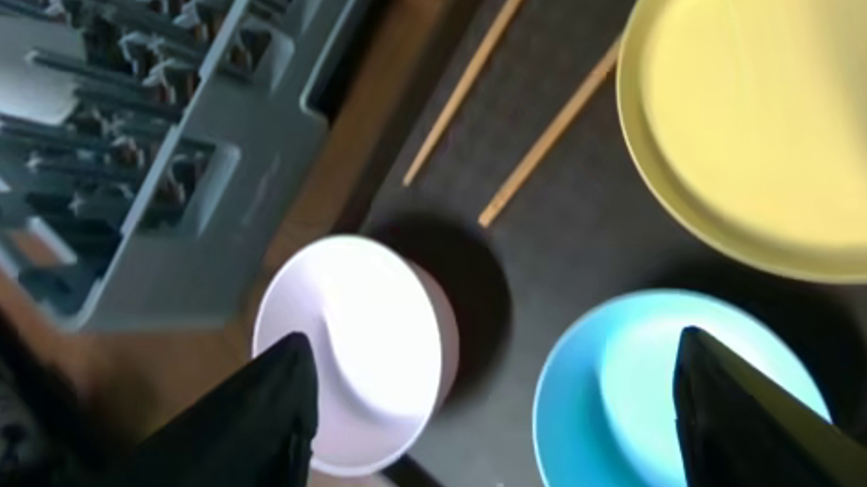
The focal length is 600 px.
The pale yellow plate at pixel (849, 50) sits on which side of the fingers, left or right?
right
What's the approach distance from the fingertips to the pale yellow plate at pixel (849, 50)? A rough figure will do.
about 0.20 metres
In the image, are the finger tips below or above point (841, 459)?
above
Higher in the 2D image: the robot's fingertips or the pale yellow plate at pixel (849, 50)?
the pale yellow plate at pixel (849, 50)
